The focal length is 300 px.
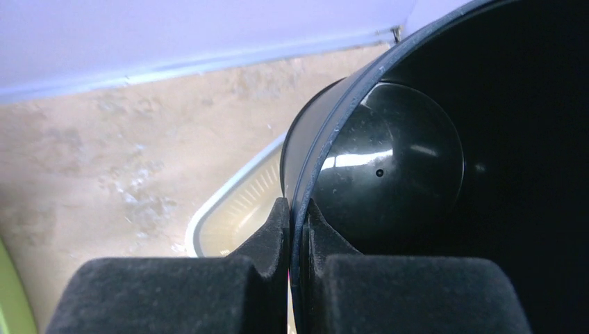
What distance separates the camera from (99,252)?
0.541m

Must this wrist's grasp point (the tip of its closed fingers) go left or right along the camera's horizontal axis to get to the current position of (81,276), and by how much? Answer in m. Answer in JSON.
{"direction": "left", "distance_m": 0.023}

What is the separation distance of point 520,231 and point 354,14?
54.1cm

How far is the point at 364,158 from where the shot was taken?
0.207 metres

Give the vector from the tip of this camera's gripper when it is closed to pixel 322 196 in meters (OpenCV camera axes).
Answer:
(0.017, 0.001, 0.051)

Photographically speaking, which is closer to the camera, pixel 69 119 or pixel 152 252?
pixel 152 252

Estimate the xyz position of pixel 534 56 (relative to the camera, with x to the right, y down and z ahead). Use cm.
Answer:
(11.5, -5.6, 14.5)

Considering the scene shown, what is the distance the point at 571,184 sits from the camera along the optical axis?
16.7cm

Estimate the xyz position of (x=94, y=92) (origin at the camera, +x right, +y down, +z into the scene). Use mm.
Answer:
(-423, -162, 609)

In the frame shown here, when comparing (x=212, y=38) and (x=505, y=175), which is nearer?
(x=505, y=175)

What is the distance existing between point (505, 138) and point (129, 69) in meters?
0.673

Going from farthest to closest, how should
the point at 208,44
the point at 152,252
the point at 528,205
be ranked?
the point at 208,44
the point at 152,252
the point at 528,205

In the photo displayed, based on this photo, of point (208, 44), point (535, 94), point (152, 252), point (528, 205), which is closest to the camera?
point (535, 94)

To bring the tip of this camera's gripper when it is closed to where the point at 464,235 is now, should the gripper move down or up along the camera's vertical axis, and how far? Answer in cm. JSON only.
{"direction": "down", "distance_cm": 2.9}

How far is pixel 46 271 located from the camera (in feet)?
1.745

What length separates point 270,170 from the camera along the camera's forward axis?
0.396m

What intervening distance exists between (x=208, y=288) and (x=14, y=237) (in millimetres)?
732

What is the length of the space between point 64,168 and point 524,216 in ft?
2.334

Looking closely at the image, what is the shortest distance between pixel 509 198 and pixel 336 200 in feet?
0.364

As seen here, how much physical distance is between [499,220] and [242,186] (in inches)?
11.06

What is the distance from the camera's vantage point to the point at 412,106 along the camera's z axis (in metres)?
0.207

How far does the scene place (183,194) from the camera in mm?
568

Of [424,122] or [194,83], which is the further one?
[194,83]

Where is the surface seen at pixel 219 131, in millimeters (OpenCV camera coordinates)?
(-159, -78, 596)

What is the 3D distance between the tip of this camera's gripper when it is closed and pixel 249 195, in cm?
26.2

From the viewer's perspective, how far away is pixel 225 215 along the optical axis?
390 mm

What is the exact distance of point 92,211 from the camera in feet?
1.826
